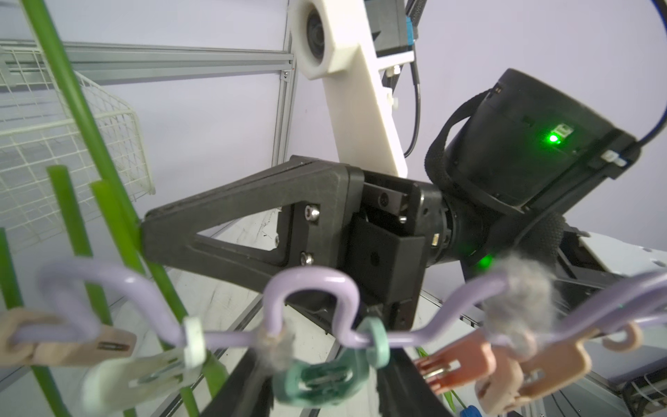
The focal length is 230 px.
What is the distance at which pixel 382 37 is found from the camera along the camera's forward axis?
10.2 centimetres

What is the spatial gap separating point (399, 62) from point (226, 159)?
1.726 ft

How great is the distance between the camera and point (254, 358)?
73mm

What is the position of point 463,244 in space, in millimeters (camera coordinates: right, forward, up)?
(91, 156, -25)

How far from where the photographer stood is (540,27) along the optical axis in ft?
1.221

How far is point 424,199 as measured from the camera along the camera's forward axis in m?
0.090

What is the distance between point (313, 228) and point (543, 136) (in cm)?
11.9

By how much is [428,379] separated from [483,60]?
1.649ft

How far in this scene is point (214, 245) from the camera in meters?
0.103

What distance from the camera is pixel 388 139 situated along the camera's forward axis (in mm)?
110

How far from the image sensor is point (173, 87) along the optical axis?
37.9 cm

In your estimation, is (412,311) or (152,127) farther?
(152,127)

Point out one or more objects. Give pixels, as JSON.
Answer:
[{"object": "mint clip", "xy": [318, 383]}]

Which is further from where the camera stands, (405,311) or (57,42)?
(405,311)

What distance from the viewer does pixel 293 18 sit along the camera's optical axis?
108mm

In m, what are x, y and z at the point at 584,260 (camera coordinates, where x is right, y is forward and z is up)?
(0.180, 0.164, -0.036)

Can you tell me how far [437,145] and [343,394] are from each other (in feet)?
0.461

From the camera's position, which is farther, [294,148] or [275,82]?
[294,148]
